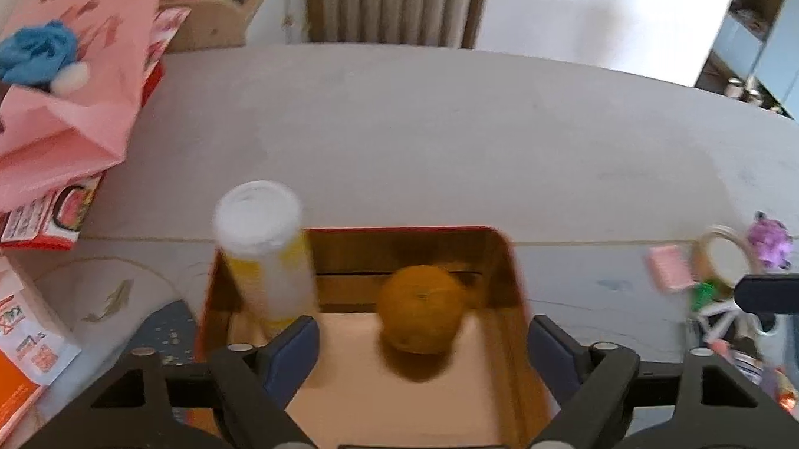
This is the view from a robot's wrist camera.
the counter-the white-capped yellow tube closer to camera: white-capped yellow tube
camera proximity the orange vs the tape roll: orange
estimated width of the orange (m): 0.050
